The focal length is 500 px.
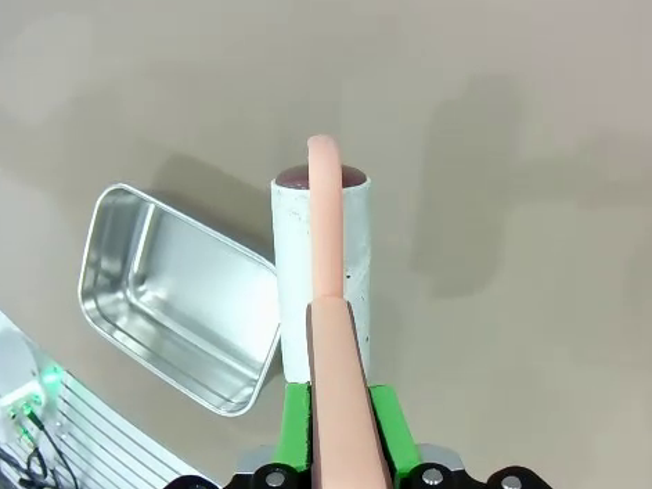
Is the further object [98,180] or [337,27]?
[98,180]

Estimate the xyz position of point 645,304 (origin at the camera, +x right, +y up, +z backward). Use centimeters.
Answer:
(21.5, -3.7, -29.0)

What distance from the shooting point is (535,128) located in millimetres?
307

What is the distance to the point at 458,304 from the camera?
338 mm

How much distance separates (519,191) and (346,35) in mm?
165

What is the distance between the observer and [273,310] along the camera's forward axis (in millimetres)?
390

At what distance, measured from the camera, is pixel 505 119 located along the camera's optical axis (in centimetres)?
31.3

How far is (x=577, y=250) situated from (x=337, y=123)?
188 mm

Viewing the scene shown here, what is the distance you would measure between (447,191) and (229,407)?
22.0cm

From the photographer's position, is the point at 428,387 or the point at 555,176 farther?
the point at 428,387

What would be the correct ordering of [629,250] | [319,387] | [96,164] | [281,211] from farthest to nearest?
[96,164], [629,250], [281,211], [319,387]

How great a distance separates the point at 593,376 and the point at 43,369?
781 mm

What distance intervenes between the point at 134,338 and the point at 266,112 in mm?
214

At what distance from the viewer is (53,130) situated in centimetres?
46.4

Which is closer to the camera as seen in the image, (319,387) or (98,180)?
(319,387)

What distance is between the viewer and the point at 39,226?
1.595ft

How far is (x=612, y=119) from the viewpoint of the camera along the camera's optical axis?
28.7 centimetres

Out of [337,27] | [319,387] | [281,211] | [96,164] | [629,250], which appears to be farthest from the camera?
[96,164]

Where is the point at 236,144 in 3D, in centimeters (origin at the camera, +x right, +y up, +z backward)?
(-7.1, 7.9, -38.7)

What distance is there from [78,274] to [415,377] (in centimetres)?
34.5

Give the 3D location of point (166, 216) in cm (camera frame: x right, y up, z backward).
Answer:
(-13.6, 2.5, -41.7)

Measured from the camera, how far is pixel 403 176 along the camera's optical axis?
34.3cm

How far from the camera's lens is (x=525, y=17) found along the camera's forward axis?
0.299 m
